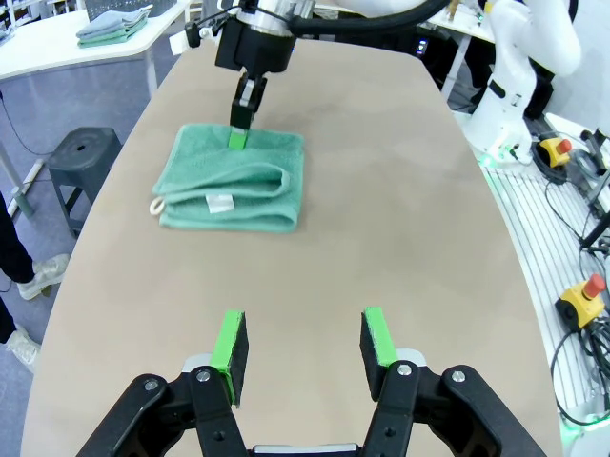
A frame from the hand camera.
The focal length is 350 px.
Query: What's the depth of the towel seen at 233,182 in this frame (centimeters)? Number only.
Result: 43.9
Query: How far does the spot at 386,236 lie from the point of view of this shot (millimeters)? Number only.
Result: 429
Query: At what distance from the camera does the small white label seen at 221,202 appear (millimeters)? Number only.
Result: 419
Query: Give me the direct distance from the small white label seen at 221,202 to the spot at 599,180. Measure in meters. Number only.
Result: 1.059
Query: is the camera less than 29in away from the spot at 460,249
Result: Yes
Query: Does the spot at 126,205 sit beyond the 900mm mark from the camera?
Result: No
